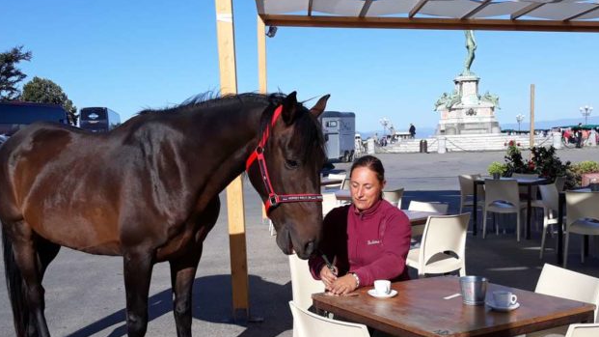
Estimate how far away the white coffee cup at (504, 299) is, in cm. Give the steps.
Edges: (494, 300), (517, 300)
True span ~ 10.0 cm
Apparent span = 517 - 494 = 23 px
Focal length ~ 590 px
Depth = focal length * true span / apparent span = 590 * 10.0 / 23 = 256.5 cm
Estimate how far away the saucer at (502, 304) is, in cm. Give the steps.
Edges: (485, 303), (519, 303)
True span ~ 14.4 cm
Apparent span = 519 - 485 = 34 px
Depth = focal length * true span / apparent span = 590 * 14.4 / 34 = 249.9 cm
